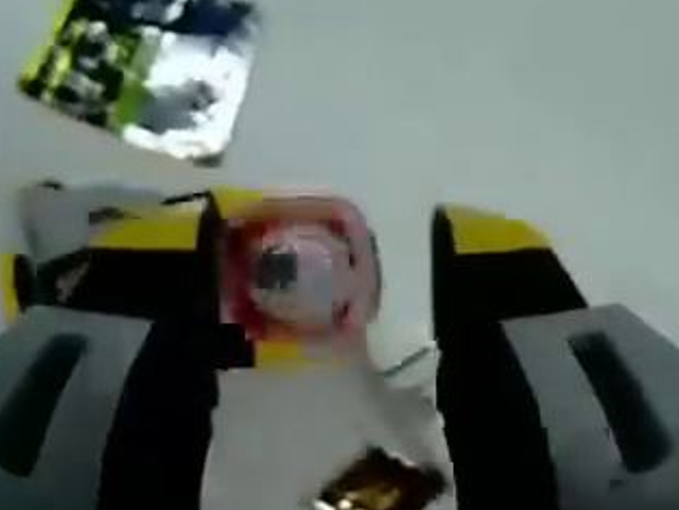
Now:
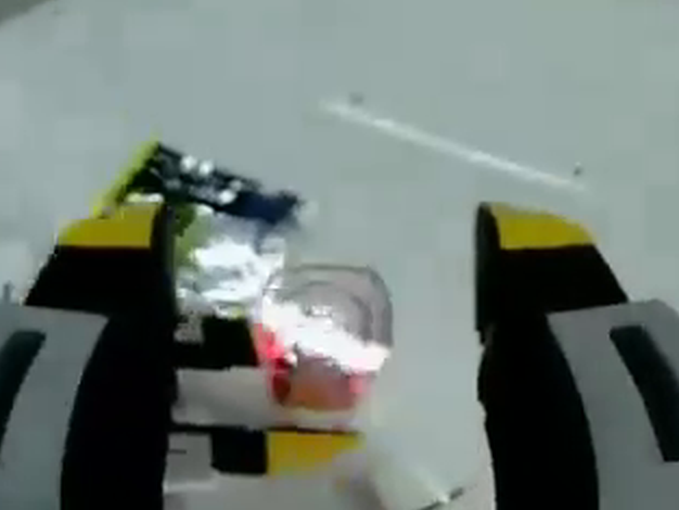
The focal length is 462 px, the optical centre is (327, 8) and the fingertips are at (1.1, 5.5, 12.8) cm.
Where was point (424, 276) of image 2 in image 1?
[387, 99]
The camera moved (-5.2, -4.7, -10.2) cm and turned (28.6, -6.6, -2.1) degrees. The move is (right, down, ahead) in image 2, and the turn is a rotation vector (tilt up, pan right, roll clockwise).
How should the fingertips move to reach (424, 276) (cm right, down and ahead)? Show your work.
Same point in image 1: (387, 99)
Lens distortion: too large to triangulate
Depth by eye: about 29.2 cm
Right of the camera: about 7.1 cm
Down from the camera: about 19.7 cm
From the fingertips = (right, down, depth) - fingertips = (7.1, 19.7, 29.2) - (1.1, 5.5, 12.8) = (6.0, 14.2, 16.4) cm
Between the fingers? no
